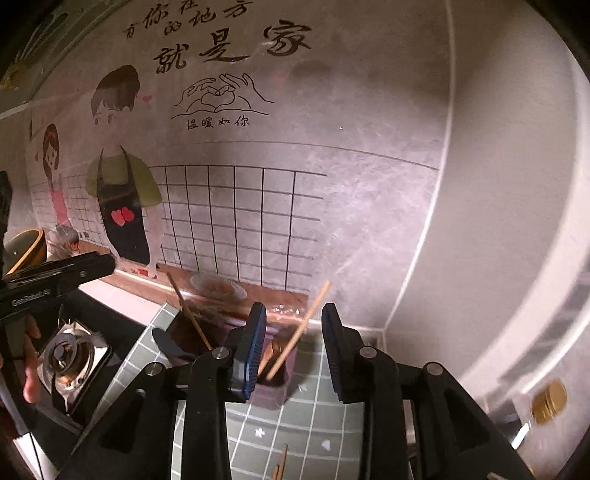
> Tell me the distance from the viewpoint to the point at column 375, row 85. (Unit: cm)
Maybe 19.4 cm.
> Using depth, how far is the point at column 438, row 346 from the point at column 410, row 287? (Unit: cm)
Somewhere around 12.6 cm.
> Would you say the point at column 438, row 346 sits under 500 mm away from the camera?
Yes.
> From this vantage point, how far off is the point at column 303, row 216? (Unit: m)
About 0.297 m from the camera.
